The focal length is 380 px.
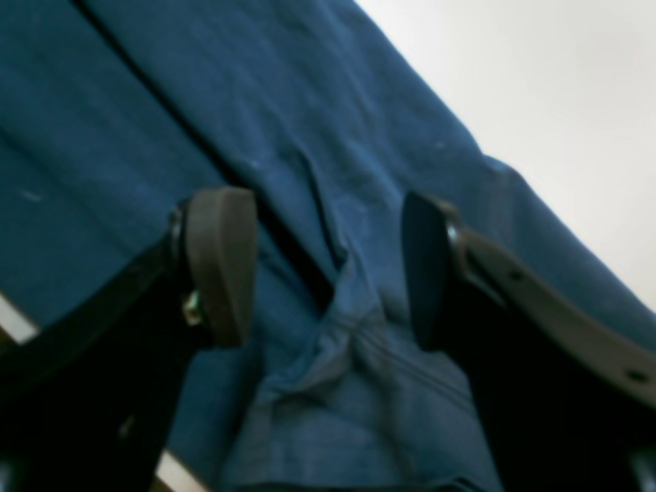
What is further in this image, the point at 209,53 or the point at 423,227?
the point at 209,53

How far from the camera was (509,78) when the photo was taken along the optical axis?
18.7 centimetres

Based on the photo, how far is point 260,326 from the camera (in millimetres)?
170

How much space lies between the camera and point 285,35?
173 millimetres

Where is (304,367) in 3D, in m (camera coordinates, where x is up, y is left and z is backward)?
(-0.052, 0.010, -0.159)

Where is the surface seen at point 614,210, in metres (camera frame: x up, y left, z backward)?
(0.018, -0.147, -0.190)

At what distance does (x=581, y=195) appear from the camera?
7.43 inches

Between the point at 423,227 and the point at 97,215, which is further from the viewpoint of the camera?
the point at 97,215

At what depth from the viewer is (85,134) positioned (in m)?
0.166

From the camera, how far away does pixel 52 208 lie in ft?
0.536

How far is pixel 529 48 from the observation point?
18.9 centimetres

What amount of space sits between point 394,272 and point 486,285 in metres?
0.090

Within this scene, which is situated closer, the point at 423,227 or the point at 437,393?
the point at 423,227

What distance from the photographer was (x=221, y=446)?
16.5cm

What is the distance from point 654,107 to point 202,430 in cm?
27.6

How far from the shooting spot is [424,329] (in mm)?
99

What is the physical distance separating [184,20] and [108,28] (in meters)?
0.034

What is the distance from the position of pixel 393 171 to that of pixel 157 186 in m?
0.107

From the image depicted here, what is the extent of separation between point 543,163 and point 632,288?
7.9 cm

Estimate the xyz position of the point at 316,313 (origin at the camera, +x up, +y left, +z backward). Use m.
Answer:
(-0.031, 0.005, -0.174)
